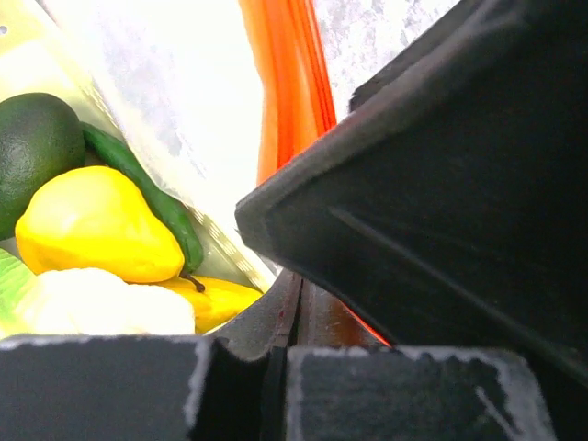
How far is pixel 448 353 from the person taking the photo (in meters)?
0.033

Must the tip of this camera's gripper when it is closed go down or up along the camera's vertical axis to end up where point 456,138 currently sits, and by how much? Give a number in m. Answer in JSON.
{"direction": "up", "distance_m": 0.029}

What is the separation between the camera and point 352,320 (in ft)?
0.288

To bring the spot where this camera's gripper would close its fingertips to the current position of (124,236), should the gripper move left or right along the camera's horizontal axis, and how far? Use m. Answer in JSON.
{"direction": "left", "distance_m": 0.102}

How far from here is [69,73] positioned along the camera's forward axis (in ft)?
0.971

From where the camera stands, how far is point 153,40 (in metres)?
0.320

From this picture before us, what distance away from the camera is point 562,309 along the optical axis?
0.050 m

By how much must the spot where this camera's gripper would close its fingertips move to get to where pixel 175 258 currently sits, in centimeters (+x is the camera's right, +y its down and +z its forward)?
(-7.9, 0.6, 10.6)

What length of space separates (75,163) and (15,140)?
0.032 meters

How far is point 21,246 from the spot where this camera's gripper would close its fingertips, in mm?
173

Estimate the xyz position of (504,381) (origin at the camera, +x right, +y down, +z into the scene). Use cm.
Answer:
(1.7, 1.3, 3.1)

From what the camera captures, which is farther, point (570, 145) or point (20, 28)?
point (20, 28)

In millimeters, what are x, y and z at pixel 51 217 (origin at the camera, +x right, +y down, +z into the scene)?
(-129, -2, 221)

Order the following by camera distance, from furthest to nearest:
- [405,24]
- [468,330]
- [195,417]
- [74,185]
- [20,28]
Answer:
[405,24], [20,28], [74,185], [468,330], [195,417]

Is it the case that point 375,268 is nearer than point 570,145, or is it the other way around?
point 570,145

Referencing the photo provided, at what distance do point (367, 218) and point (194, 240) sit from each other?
22.8cm

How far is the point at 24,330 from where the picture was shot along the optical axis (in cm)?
16.7

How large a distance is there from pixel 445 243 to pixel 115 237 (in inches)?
8.36

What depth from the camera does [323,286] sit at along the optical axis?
83 millimetres

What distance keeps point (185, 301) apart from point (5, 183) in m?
0.123

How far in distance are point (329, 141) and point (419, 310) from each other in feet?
0.106

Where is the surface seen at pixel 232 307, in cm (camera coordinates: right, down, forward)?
(-3.8, 5.5, 25.5)

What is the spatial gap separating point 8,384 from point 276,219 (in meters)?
0.051

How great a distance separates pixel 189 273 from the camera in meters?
0.289

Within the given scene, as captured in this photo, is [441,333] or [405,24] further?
[405,24]

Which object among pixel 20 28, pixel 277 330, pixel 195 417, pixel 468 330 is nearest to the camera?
pixel 195 417

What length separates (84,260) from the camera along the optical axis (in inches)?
8.88
